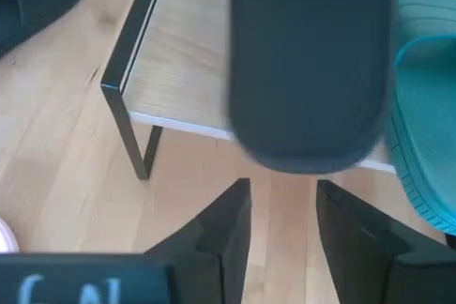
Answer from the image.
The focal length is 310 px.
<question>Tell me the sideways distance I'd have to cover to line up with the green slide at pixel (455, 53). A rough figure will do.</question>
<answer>17 centimetres right</answer>
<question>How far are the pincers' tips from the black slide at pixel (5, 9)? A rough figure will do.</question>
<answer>Approximately 44 centimetres</answer>
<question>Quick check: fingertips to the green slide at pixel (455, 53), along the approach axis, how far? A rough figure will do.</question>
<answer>Approximately 20 centimetres</answer>
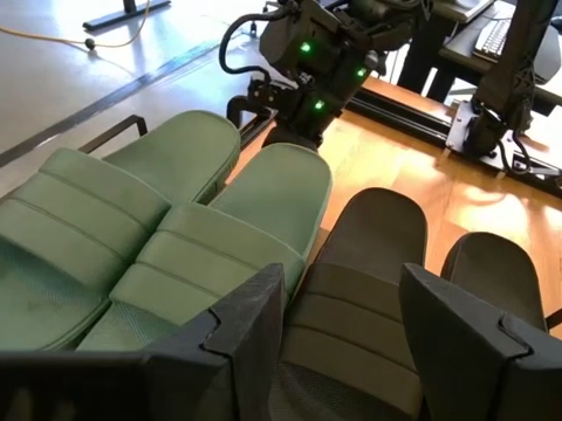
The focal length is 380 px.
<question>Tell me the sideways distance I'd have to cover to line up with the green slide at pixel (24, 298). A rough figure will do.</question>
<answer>16 centimetres left</answer>
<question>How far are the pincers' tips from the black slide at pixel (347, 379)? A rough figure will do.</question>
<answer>Approximately 11 centimetres</answer>
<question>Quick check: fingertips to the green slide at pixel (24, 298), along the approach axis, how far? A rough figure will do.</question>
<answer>Approximately 7 centimetres</answer>
